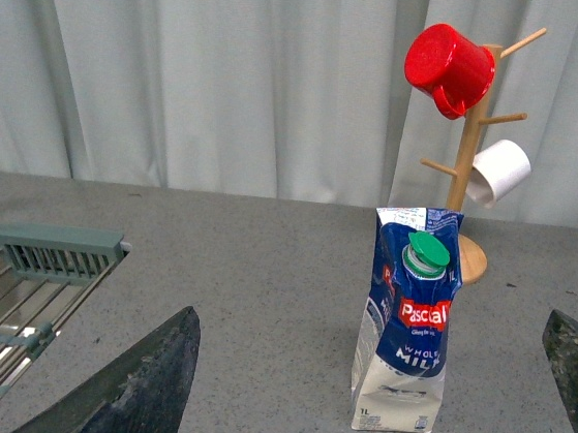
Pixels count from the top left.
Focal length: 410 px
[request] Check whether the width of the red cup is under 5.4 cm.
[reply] nope
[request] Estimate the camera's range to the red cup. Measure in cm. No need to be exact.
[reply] 41 cm
